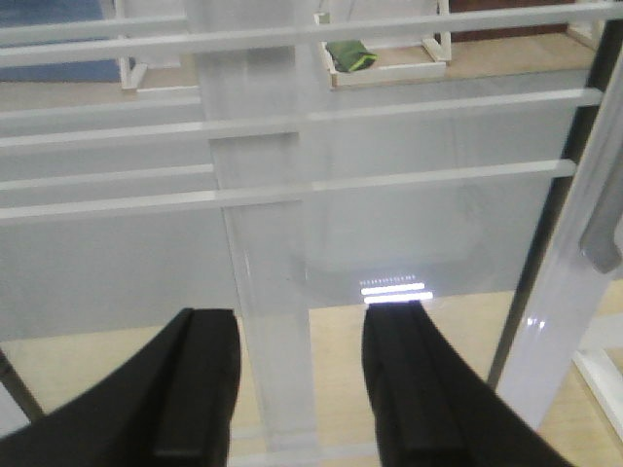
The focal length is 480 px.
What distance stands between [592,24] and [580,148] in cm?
10.5

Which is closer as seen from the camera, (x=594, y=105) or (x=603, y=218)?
(x=594, y=105)

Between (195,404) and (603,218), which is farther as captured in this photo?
(603,218)

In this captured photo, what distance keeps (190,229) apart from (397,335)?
0.367 m

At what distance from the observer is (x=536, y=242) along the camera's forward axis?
47.0cm

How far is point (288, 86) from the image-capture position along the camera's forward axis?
369 mm

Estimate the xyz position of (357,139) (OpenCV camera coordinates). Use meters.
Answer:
(0.048, -0.060, 0.395)

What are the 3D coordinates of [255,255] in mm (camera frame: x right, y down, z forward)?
(-43, 41, 467)

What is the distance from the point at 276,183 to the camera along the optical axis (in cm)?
41.9

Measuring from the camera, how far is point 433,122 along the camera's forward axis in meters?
0.383

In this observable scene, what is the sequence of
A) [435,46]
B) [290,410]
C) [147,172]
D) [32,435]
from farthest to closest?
1. [290,410]
2. [147,172]
3. [435,46]
4. [32,435]

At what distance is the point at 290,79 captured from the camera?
1.204ft

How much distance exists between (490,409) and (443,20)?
308 millimetres

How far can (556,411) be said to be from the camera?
3.618 feet

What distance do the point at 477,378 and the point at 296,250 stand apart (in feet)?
1.286

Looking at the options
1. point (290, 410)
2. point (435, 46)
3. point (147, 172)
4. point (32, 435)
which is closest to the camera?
point (32, 435)

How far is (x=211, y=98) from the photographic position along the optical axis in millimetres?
371

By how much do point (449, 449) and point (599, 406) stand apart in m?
1.284

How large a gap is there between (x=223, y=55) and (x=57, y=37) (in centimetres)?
11.7

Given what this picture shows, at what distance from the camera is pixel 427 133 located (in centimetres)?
39.0

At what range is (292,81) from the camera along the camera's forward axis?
1.207ft

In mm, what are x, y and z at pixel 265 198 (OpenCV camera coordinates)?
(-30, -13, 427)

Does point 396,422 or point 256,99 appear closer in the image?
point 396,422
